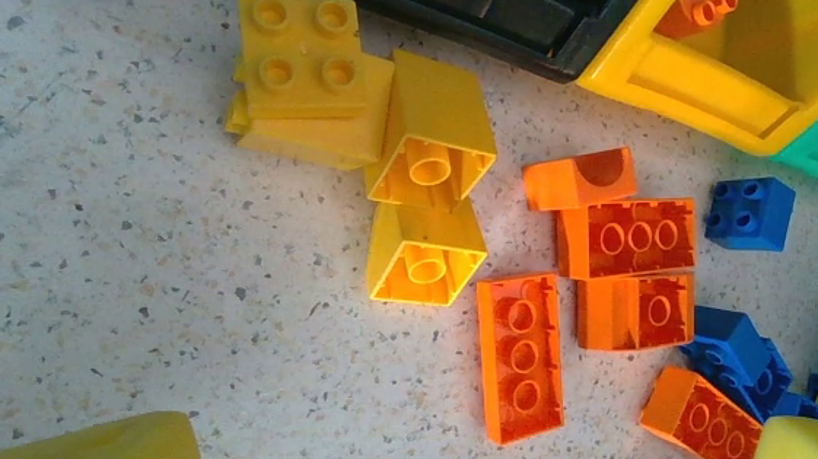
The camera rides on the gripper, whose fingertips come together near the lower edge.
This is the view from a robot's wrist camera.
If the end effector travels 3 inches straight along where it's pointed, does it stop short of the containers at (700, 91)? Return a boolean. True
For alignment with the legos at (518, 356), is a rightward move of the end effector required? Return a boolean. True
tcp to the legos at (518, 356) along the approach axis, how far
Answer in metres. Roughly 0.11 metres.
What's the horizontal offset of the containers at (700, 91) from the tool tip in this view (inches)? Around 4 inches to the right.
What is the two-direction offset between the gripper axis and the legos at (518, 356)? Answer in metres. Shift 0.02 metres to the right and 0.07 metres down.
